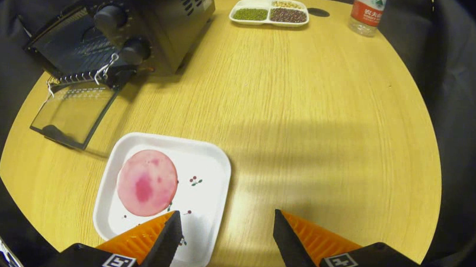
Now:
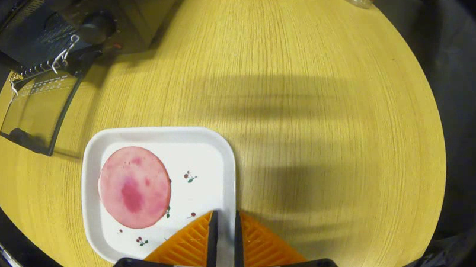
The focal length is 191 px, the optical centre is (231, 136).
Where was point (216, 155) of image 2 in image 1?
[218, 168]
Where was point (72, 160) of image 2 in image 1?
[99, 159]
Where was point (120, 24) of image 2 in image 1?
[154, 50]
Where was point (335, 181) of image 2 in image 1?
[318, 190]
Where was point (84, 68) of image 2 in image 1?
[121, 83]
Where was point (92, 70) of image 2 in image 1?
[126, 87]
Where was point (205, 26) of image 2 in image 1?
[224, 57]
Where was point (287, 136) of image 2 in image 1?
[280, 151]
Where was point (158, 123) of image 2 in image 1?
[178, 136]
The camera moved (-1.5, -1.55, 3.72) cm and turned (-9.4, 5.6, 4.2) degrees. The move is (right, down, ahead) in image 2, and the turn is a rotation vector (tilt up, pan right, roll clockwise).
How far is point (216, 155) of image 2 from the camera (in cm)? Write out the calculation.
In image 1: (218, 168)
Lens distortion: too large to triangulate
Depth: about 14.7 cm
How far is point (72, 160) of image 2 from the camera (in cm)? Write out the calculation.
In image 1: (99, 159)
Lens distortion: too large to triangulate
Depth: about 16.6 cm
